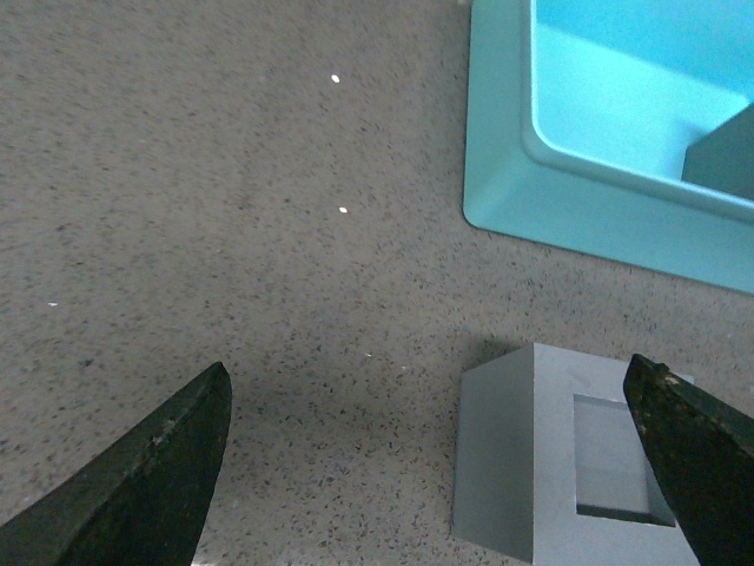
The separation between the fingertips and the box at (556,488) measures 12.4 cm.
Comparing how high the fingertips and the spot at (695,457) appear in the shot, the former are higher.
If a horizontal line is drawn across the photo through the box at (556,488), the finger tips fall above it.
